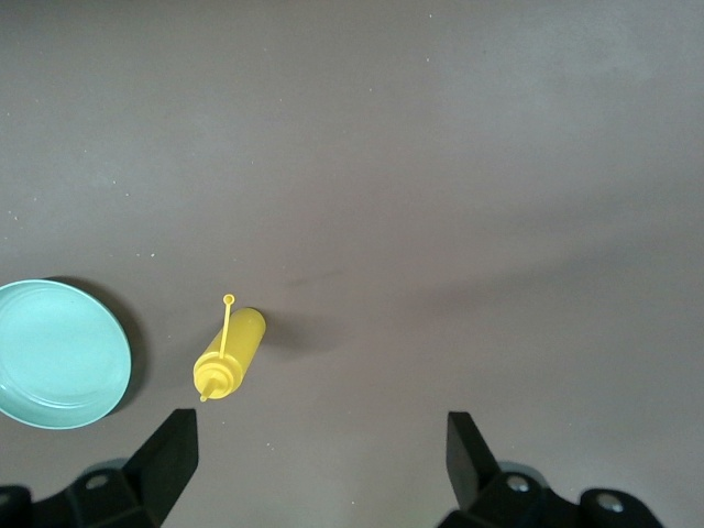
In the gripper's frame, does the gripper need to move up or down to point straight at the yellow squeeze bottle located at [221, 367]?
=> Down
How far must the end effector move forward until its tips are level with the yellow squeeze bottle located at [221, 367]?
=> 0.226 metres
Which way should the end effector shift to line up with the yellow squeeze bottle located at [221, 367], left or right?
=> Left
